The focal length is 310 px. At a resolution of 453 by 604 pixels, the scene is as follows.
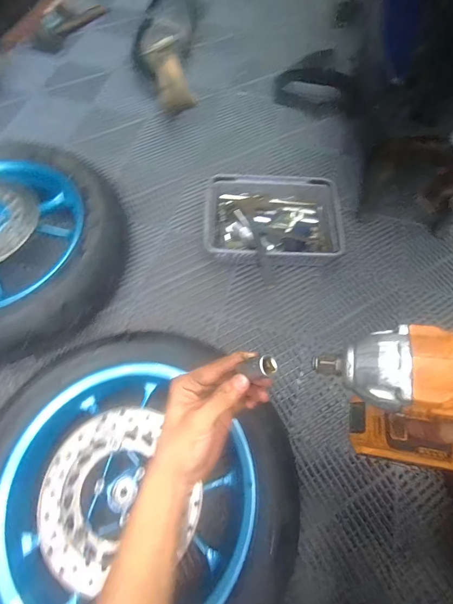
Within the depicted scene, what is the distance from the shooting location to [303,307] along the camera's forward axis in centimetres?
71.6

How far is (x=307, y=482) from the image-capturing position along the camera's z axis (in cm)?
56.6

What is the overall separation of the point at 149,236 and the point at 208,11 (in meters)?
0.953

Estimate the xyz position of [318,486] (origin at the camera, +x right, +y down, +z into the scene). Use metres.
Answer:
(0.166, 0.332, 0.564)

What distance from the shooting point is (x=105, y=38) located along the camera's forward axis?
111.1 centimetres

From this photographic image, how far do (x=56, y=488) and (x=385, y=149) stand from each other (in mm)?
899

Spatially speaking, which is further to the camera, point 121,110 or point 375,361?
point 121,110

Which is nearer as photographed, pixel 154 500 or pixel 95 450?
pixel 154 500

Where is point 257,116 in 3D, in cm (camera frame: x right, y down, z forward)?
(9.6, -58.0, 97.7)

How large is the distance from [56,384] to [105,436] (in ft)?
0.421

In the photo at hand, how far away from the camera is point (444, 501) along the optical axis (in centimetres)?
55.7

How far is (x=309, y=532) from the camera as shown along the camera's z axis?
532 mm

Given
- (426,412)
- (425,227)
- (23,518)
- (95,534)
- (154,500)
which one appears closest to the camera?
(426,412)

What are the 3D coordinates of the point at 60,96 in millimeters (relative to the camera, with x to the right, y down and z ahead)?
(-540, -667, 1017)

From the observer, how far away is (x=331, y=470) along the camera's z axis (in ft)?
1.883

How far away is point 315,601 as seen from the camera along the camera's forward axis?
490 mm

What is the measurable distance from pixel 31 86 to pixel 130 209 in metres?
0.628

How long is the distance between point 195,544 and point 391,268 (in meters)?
0.691

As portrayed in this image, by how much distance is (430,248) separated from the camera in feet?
2.550

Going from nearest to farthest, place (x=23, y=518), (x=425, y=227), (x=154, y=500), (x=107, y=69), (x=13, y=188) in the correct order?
(x=154, y=500)
(x=23, y=518)
(x=13, y=188)
(x=425, y=227)
(x=107, y=69)

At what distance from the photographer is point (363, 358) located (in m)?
0.218

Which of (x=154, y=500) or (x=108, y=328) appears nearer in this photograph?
(x=154, y=500)

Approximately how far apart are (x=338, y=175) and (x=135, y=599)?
39.24 inches
